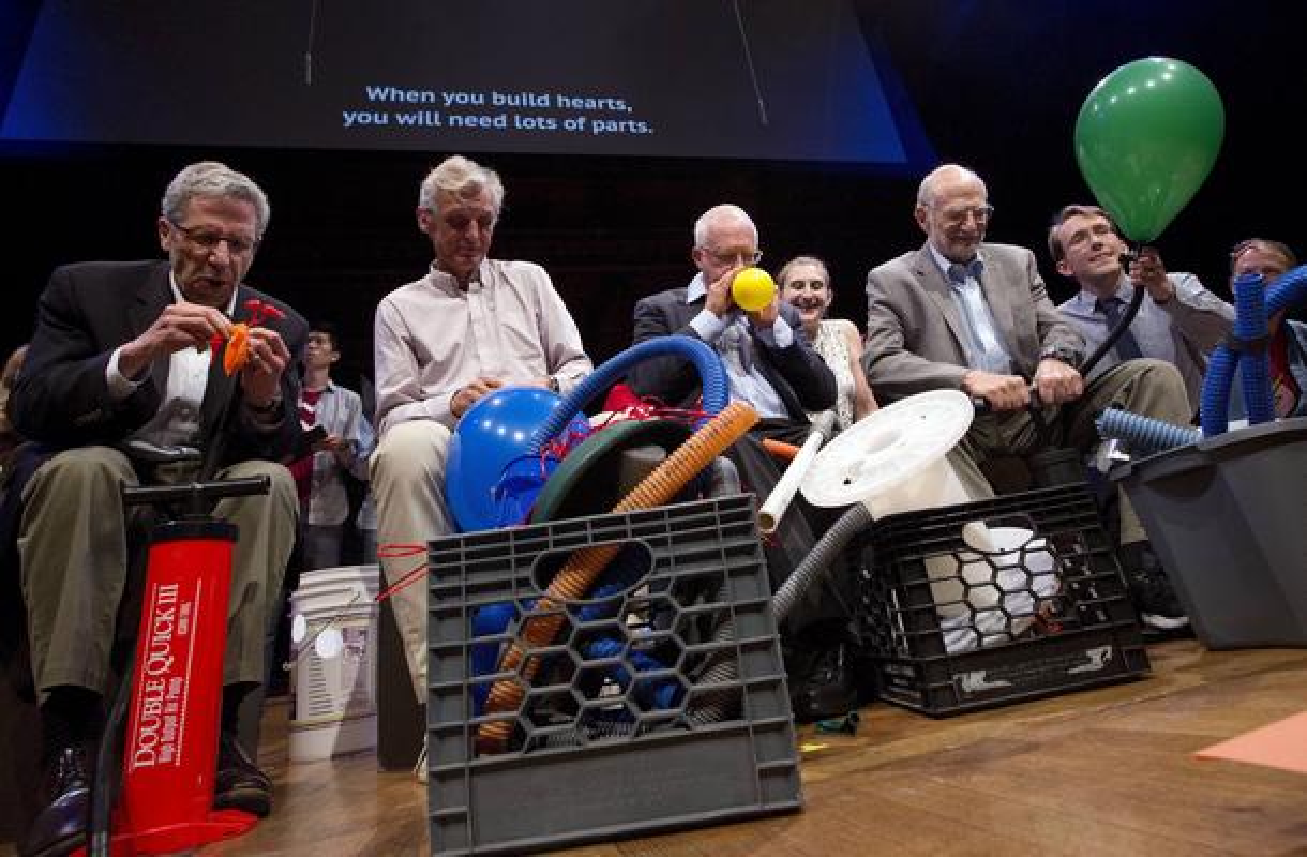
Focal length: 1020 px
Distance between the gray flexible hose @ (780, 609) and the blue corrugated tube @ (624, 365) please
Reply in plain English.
Around 1.2 feet, point to point.
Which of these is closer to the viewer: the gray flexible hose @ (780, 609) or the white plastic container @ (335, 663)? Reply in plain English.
The gray flexible hose is closer to the camera.
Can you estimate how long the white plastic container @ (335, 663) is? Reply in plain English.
Probably 1.1 feet.
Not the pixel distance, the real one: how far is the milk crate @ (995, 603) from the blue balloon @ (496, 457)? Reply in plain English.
Straight line: 2.2 feet.
